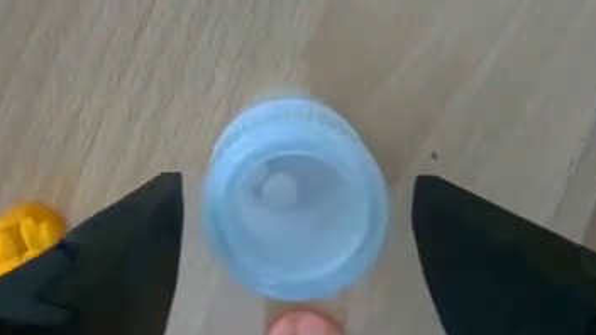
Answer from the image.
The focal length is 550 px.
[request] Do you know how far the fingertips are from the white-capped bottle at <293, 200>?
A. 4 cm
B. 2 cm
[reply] B. 2 cm
